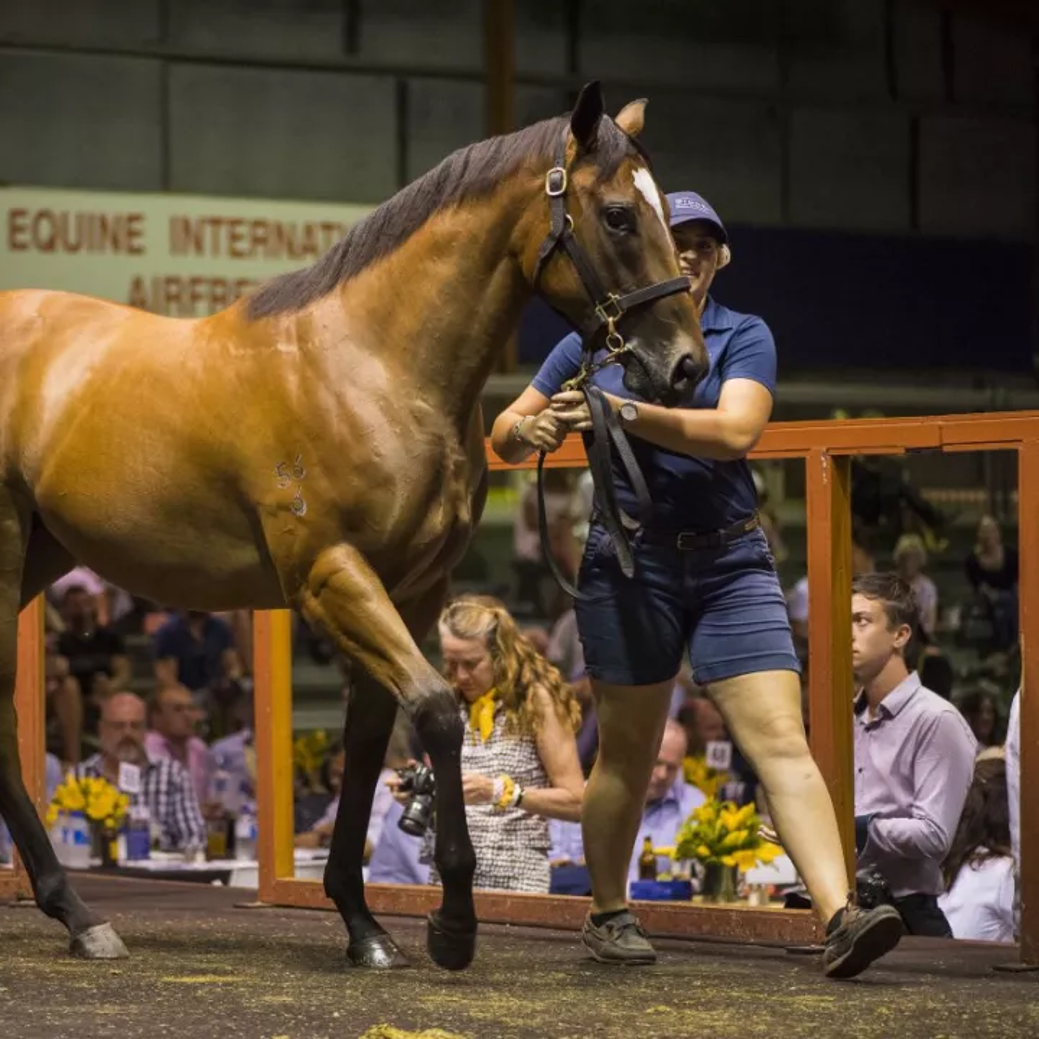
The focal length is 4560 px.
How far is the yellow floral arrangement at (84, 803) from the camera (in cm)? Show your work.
Edges: (53, 795), (129, 805)
True span ≈ 29.3 cm
Span in pixels = sqrt((129 - 53)^2 + (805 - 795)^2) = 77 px
Distance from the camera = focal length * true span / span in pixels = 4560 * 29.3 / 77 = 1735.2 cm
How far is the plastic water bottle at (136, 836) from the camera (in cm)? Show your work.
Edges: (136, 804), (136, 861)
True span ≈ 22.4 cm
Span in pixels = 861 - 804 = 57 px
Distance from the camera = focal length * true span / span in pixels = 4560 * 22.4 / 57 = 1792.0 cm
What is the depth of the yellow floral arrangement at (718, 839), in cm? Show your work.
Edges: (675, 840), (778, 853)
True span ≈ 29.3 cm
Span in pixels = sqrt((778 - 675)^2 + (853 - 840)^2) = 104 px
Distance from the camera = focal length * true span / span in pixels = 4560 * 29.3 / 104 = 1284.7 cm
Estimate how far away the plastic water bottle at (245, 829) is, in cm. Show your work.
Edges: (248, 805), (247, 861)
True span ≈ 24.0 cm
Span in pixels = sqrt((248 - 247)^2 + (861 - 805)^2) = 56 px
Distance from the camera = focal length * true span / span in pixels = 4560 * 24.0 / 56 = 1954.3 cm
